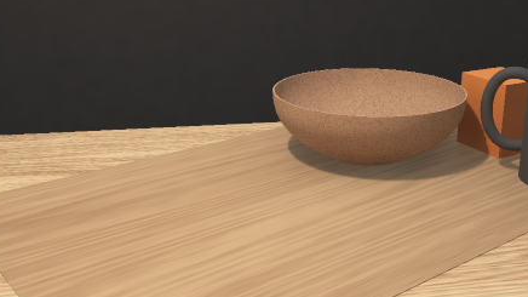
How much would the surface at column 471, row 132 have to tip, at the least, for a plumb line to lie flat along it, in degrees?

0

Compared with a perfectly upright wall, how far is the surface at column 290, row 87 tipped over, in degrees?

8

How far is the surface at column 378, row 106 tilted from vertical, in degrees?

44

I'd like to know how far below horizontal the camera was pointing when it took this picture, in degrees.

19

